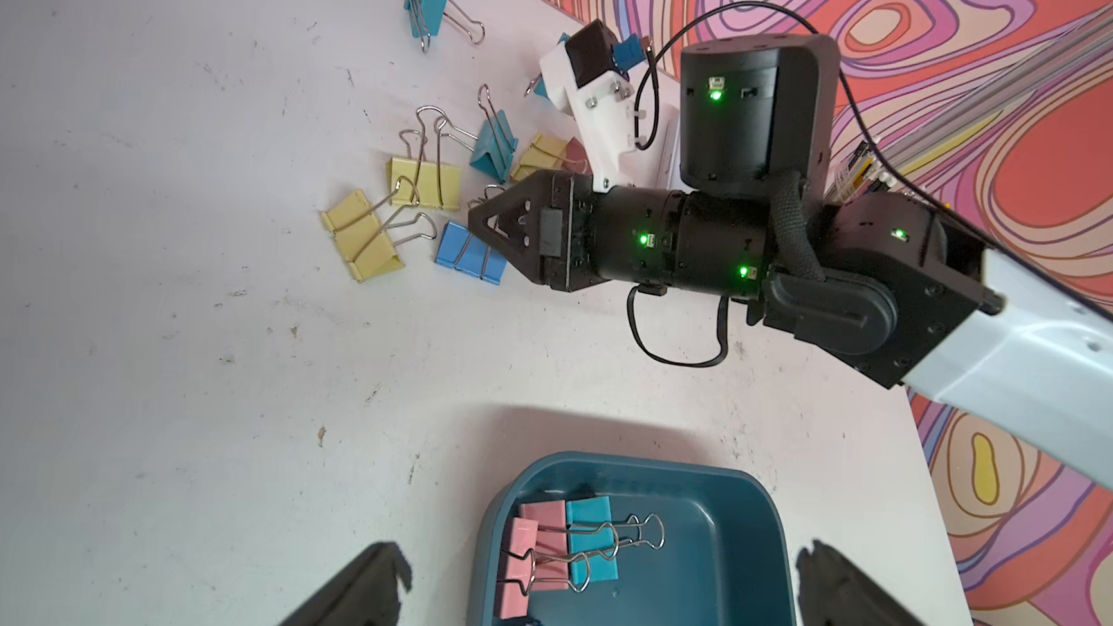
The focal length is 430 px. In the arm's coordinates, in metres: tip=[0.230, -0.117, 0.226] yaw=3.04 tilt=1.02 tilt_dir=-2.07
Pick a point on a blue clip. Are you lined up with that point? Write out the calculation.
Blue clip: at (463, 253)
Spot straight below the gripper: (404, 550)
Offset right in the picture ≈ 0.005 m
Offset up in the picture ≈ 0.190 m
Picture right, in the arm's axes = (cos(yaw), sin(yaw)) = (cos(3.04), sin(3.04)) = (-0.995, 0.101)
Picture up, in the arm's axes = (-sin(yaw), cos(yaw)) = (-0.101, -0.995)
Move = offset right × picture right + offset up × picture up = 0.005 × (-0.995, 0.101) + 0.190 × (-0.101, -0.995) = (-0.024, -0.189) m
New position = tip + move = (0.230, -0.117) + (-0.024, -0.189) = (0.206, -0.306) m
Distance to move = √((-0.024)² + (-0.189)²) = 0.191 m
Lined up (within 0.02 m)? 0.191 ≥ 0.02, so no
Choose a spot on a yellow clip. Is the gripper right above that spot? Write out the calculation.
Yellow clip: at (399, 166)
Spot straight below the gripper: (404, 550)
Offset right in the picture ≈ -0.050 m
Offset up in the picture ≈ 0.237 m
Picture right, in the arm's axes = (cos(yaw), sin(yaw)) = (cos(3.04), sin(3.04)) = (-0.995, 0.101)
Picture up, in the arm's axes = (-sin(yaw), cos(yaw)) = (-0.101, -0.995)
Move = offset right × picture right + offset up × picture up = -0.050 × (-0.995, 0.101) + 0.237 × (-0.101, -0.995) = (0.026, -0.241) m
New position = tip + move = (0.230, -0.117) + (0.026, -0.241) = (0.256, -0.358) m
Distance to move = √(0.026² + (-0.241)²) = 0.242 m
Lined up (within 0.02 m)? 0.242 ≥ 0.02, so no
